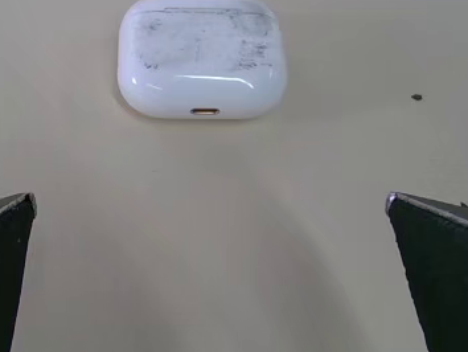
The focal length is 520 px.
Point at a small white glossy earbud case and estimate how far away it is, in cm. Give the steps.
Position in the image: (197, 56)
Opposite edges: (119, 57), (283, 57)
Size in the image = 283 - 119 = 164 px
Physical size ~ 4.7 cm
Depth = focal length * physical size / size in the image = 520 * 4.7 / 164 = 14.9 cm
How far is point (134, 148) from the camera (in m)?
0.14
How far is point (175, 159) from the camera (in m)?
0.14
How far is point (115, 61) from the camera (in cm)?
16.0
